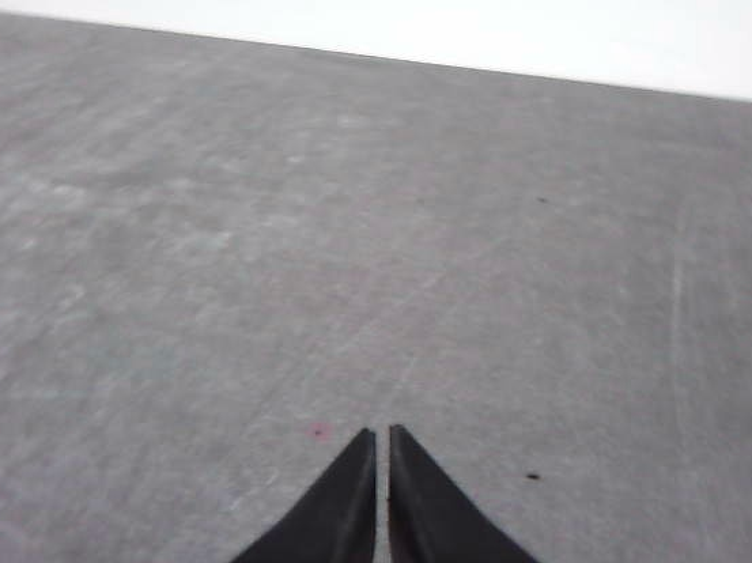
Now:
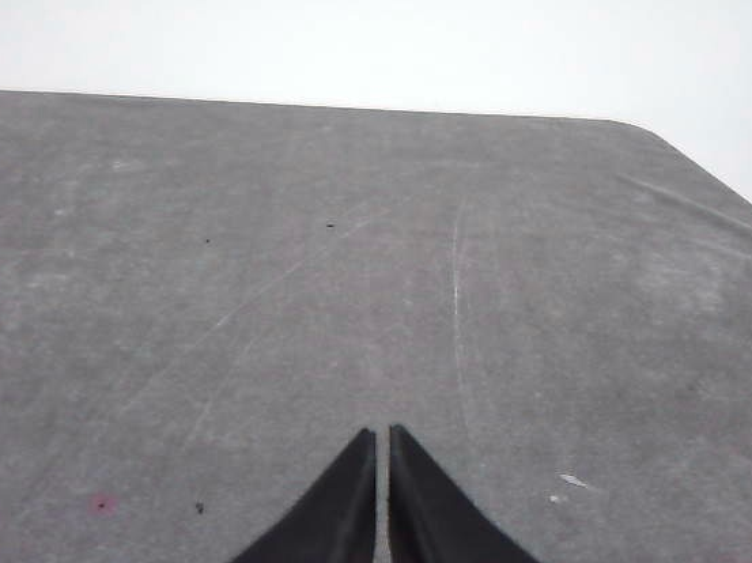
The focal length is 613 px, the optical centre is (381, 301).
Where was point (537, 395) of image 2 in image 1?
out of view
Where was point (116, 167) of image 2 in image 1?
[341, 123]
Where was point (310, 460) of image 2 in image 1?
[509, 432]
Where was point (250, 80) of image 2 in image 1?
[473, 45]
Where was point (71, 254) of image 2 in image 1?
[300, 201]
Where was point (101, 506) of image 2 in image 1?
[317, 433]
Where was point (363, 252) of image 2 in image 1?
[576, 231]
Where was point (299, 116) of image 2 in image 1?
[517, 84]
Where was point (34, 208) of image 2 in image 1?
[271, 155]
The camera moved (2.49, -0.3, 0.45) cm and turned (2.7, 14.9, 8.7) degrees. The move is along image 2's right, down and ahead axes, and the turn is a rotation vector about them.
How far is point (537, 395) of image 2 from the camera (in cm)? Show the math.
In image 1: out of view, so can't triangulate
Depth ≈ 31.4 cm
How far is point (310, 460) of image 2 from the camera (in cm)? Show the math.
In image 1: (509, 432)
Lens distortion: small
Without the rotation = (509, 432) rotated by (-2.7, -14.9, -8.7) degrees = (369, 450)
Parallax in x = 369 - 310 = 59 px
Pixels from centre = 369 - 381 = -12 px
Depth = (focal length · move right - pixels from centre · move ahead) / parallax = (613 · 2.49 - (-12) · 0.45) / 59 = (1526.37 - (-5.4)) / 59 = 1531.77 / 59 = 26.0 cm
